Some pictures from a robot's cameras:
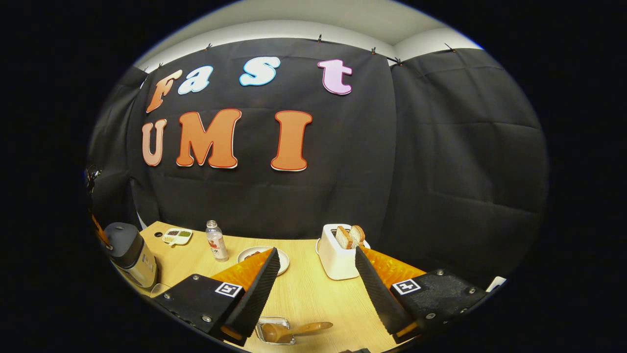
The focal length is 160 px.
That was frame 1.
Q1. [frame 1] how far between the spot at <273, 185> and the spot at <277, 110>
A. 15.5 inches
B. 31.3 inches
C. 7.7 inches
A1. A. 15.5 inches

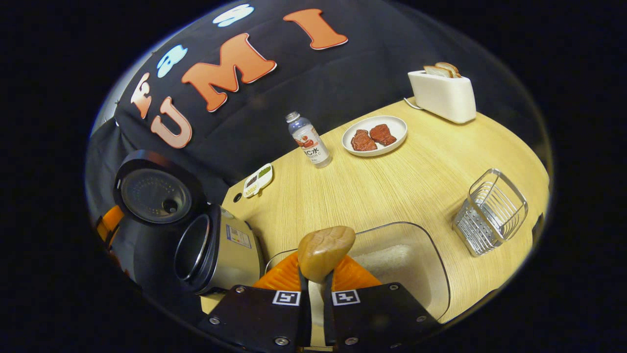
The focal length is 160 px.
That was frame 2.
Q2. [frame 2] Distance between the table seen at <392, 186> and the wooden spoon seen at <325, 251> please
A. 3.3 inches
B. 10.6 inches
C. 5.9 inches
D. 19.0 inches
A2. B. 10.6 inches

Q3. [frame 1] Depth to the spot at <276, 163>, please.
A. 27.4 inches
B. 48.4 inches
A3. A. 27.4 inches

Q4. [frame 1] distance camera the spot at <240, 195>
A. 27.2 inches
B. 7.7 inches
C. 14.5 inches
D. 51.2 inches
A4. A. 27.2 inches

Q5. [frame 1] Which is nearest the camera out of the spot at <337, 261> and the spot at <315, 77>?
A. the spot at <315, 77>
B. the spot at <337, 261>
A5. B. the spot at <337, 261>

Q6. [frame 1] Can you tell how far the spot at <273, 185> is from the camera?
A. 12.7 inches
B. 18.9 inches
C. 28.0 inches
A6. C. 28.0 inches

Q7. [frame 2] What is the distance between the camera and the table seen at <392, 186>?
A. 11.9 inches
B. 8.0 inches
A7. A. 11.9 inches

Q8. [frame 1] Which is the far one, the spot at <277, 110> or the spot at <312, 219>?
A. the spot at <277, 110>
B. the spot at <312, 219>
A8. B. the spot at <312, 219>

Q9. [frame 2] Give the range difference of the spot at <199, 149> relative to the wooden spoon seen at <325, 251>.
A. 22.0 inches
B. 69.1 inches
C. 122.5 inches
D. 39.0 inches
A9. A. 22.0 inches

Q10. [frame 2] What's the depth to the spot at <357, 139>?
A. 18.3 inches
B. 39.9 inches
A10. A. 18.3 inches

